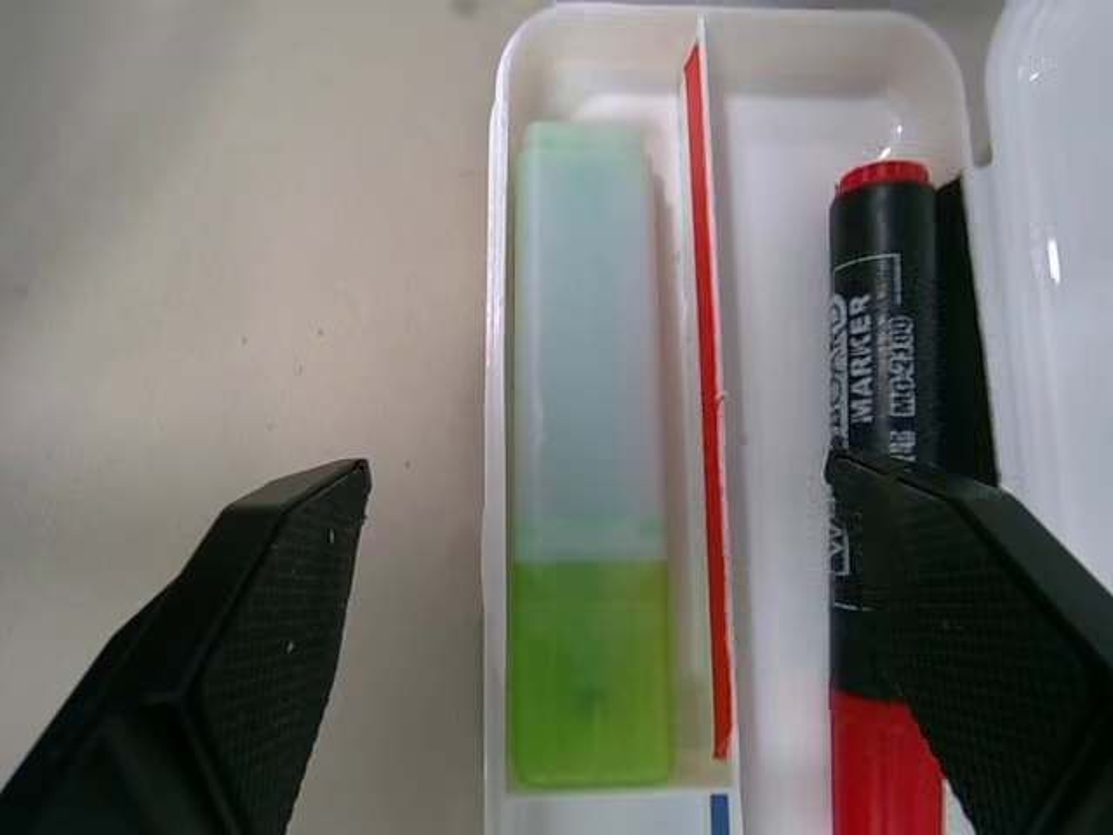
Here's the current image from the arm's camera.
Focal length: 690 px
Query: Would a 1 cm slot accommodate the pale green marker @ 588,468 widthwise? Yes or no?
Result: no
Query: How long would the pale green marker @ 588,468 be if I held it up to a ruler? In centimetres, please.
Result: 12.0 cm
Query: Give me the range from the camera to the open pencil case @ 503,348. In centimetres, please.
Result: 12.7 cm
